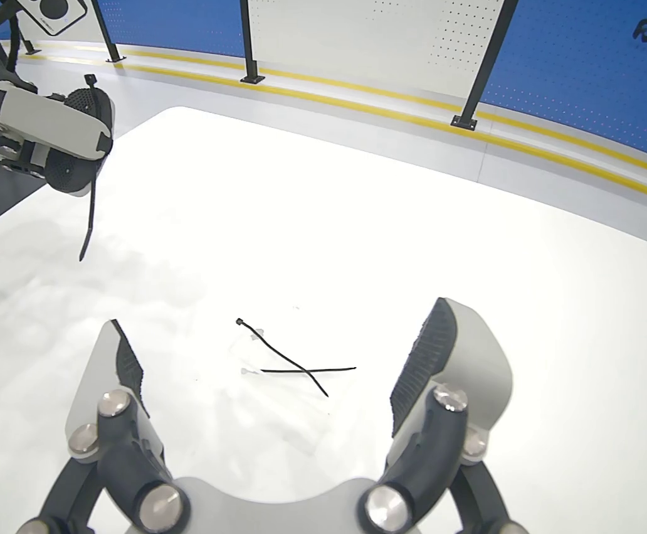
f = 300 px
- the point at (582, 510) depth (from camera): 8 inches
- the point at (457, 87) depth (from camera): 65 inches
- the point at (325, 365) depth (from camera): 11 inches
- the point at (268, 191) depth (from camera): 16 inches
